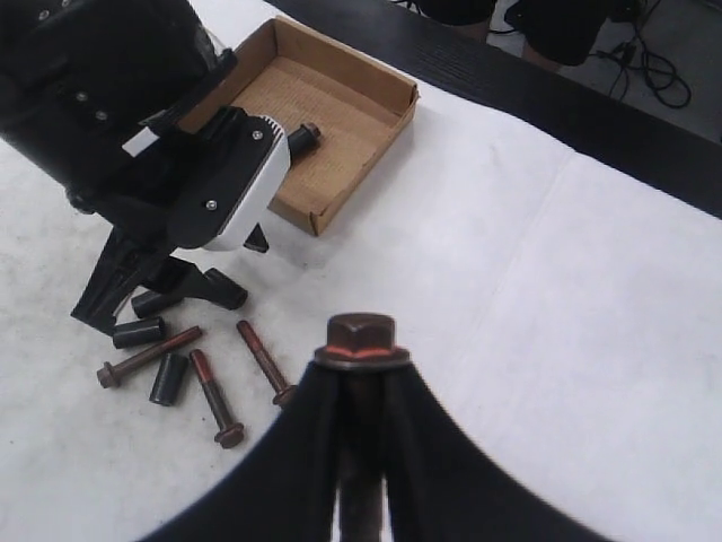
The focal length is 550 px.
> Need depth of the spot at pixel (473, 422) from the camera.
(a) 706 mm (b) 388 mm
(b) 388 mm
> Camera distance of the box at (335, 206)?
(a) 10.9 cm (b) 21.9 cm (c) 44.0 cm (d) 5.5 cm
(c) 44.0 cm
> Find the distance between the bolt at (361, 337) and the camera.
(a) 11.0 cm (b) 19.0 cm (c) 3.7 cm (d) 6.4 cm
(a) 11.0 cm
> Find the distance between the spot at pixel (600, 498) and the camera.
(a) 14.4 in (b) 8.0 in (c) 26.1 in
(a) 14.4 in
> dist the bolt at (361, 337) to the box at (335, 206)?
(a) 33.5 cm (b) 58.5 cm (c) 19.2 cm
(a) 33.5 cm
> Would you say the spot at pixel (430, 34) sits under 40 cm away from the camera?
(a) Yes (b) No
(b) No
